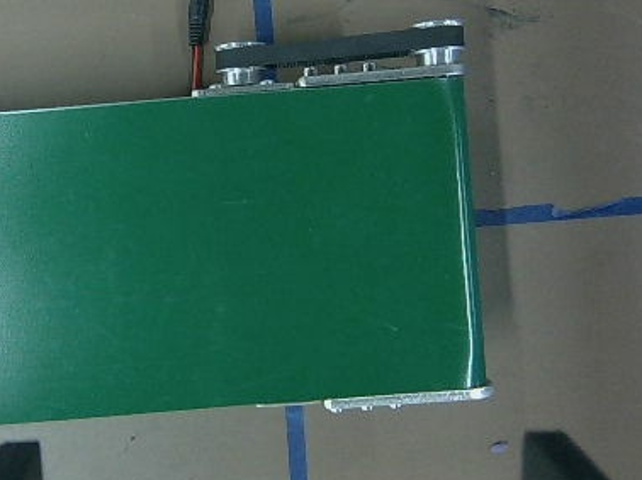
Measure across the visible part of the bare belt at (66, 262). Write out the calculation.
Real size ~ 14.9 cm
Edge pixels: (54, 110), (80, 416)
Size in pixels = sqrt((80 - 54)**2 + (416 - 110)**2) = 307 px
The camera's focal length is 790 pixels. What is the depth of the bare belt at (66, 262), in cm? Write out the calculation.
Distance from the camera = focal length * real size / size in pixels = 790 * 14.9 / 307 = 38.3 cm
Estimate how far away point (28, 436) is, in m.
0.446
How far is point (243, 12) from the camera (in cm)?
44.4
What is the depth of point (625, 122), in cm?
44.4
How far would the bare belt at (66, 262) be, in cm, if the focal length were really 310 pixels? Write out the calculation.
Distance from the camera = focal length * real size / size in pixels = 310 * 14.9 / 307 = 15.0 cm
